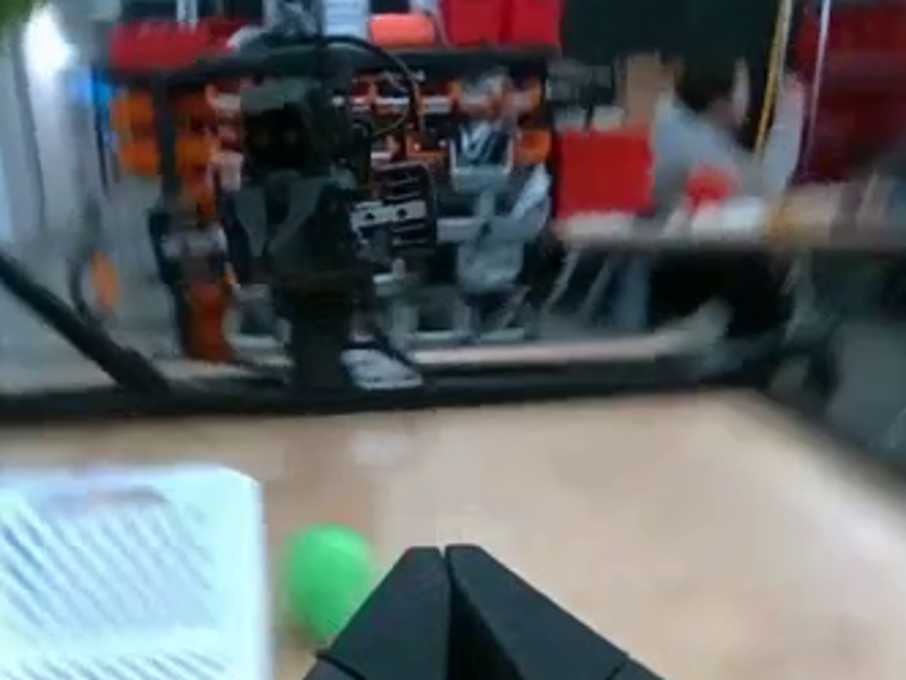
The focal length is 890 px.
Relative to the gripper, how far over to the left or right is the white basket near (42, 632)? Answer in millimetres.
150 mm left
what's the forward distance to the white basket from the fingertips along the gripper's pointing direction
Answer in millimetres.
239 mm
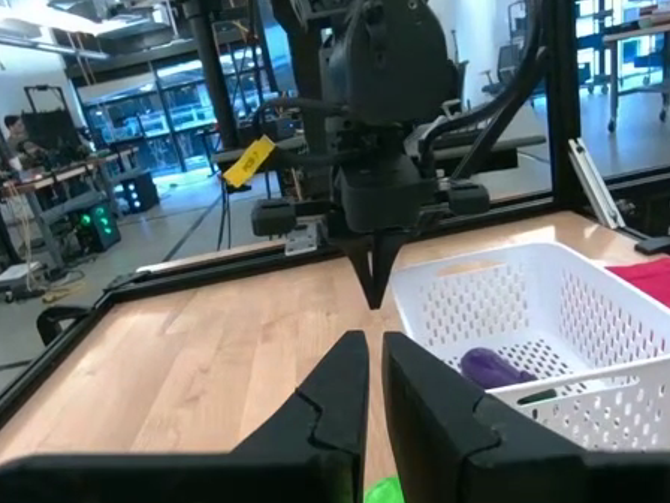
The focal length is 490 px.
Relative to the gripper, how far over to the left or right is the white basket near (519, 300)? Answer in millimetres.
154 mm right
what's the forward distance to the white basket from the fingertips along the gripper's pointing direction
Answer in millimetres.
297 mm
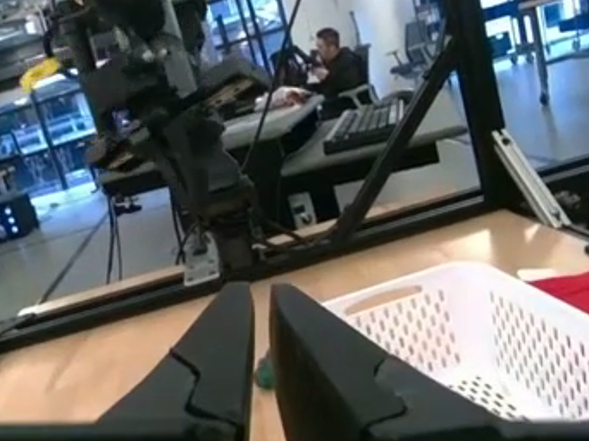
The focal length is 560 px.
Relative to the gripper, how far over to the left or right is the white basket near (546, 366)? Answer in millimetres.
201 mm right
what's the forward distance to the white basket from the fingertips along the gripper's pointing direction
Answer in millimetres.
201 mm
